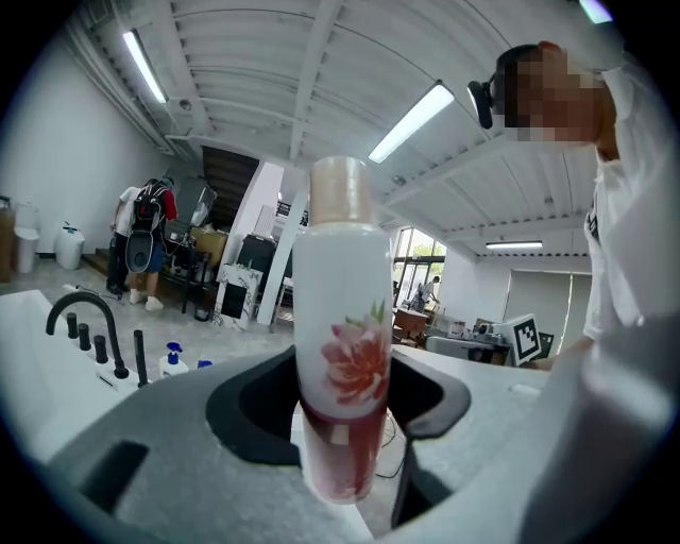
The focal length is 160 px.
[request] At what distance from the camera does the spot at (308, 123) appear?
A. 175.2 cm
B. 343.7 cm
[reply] A
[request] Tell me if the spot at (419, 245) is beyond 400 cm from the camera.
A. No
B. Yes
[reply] B
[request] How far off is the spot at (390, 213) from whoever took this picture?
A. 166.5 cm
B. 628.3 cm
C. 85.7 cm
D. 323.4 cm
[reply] D
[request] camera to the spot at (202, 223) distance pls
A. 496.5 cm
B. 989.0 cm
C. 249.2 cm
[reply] C
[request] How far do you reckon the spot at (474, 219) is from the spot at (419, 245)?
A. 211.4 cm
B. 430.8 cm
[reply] B
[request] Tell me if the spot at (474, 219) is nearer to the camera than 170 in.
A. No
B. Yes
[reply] B
